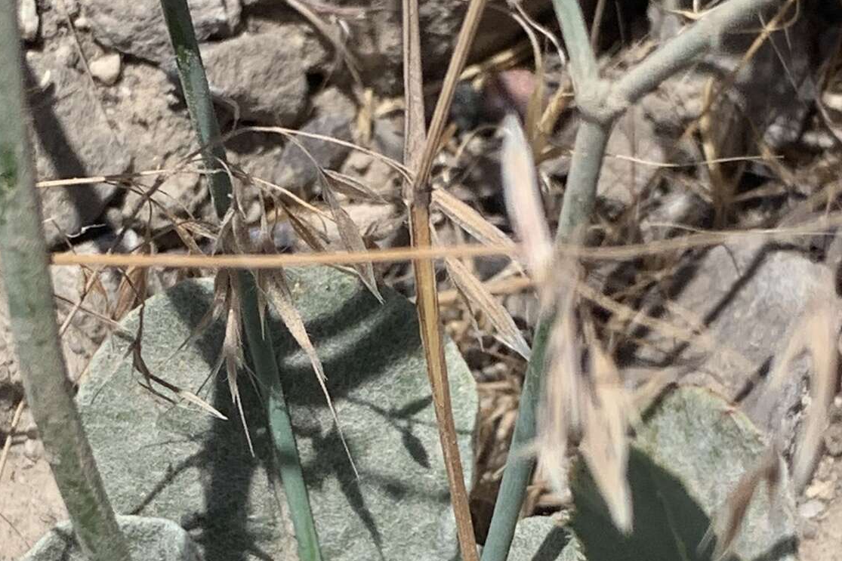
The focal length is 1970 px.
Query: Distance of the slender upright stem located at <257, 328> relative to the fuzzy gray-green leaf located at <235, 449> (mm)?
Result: 19 millimetres
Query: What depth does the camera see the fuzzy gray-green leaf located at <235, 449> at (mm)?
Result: 227 millimetres
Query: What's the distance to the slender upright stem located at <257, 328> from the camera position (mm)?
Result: 212 millimetres
